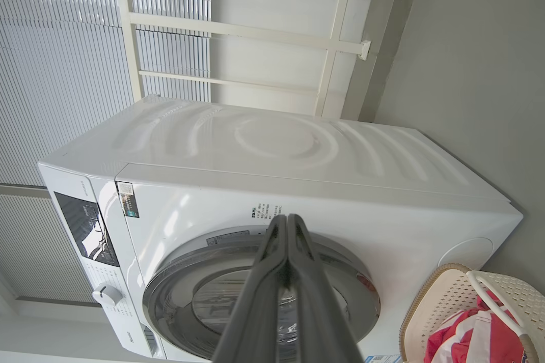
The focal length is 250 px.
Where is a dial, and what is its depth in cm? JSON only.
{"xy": [106, 294], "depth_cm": 52.1}
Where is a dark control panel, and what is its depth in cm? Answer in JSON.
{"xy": [86, 227], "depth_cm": 43.6}
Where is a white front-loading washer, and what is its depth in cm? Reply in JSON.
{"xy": [285, 146], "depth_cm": 53.3}
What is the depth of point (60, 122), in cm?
129.3
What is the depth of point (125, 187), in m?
0.383
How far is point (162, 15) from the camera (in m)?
1.064
